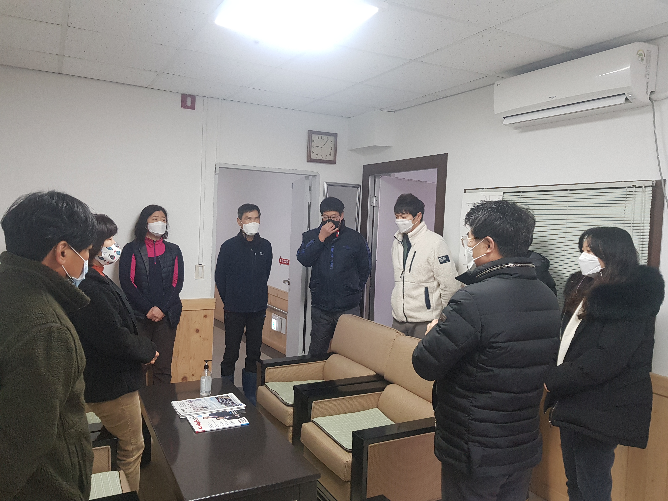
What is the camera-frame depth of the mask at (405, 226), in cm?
344.0
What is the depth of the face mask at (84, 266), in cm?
139.0
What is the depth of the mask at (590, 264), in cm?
228.0
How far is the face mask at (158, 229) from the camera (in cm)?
355.0
